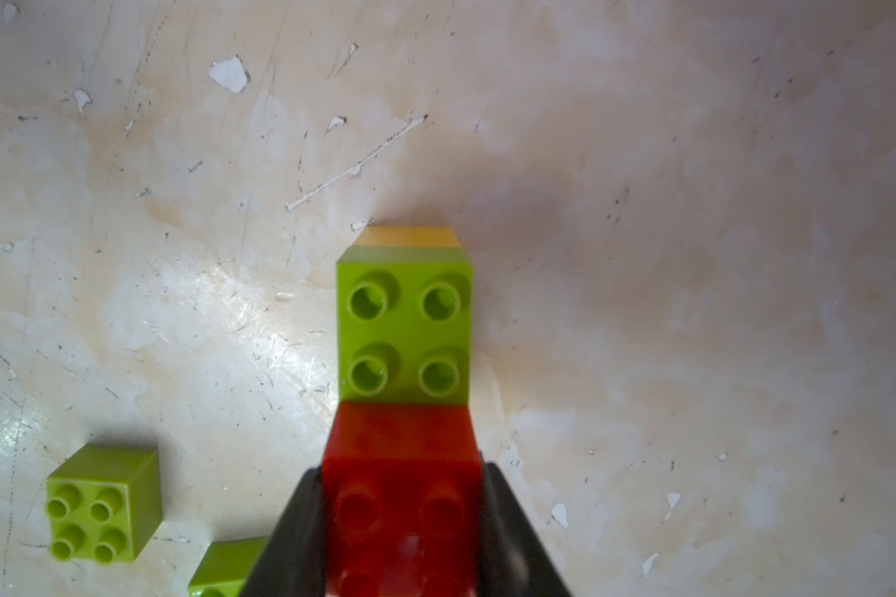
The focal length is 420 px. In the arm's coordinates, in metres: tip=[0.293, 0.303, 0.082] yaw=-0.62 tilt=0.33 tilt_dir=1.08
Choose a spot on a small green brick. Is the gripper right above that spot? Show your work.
Small green brick: at (105, 498)
Going straight down, the gripper lands at: (398, 490)
Offset right in the picture ~ -0.108 m
Offset up in the picture ~ -0.041 m
Picture right, in the arm's axes = (cos(yaw), sin(yaw)) = (cos(-0.62), sin(-0.62)) = (0.814, -0.581)
Picture up, in the arm's axes = (-sin(yaw), cos(yaw)) = (0.581, 0.814)
Move = offset right * picture right + offset up * picture up = -0.108 * (0.814, -0.581) + (-0.041) * (0.581, 0.814) = (-0.112, 0.029) m
New position = tip + move = (0.293, 0.303) + (-0.112, 0.029) = (0.181, 0.332) m
Distance to move = sqrt((-0.112)**2 + 0.029**2) = 0.116 m
Lined up (within 0.02 m)? 0.116 >= 0.02, so no
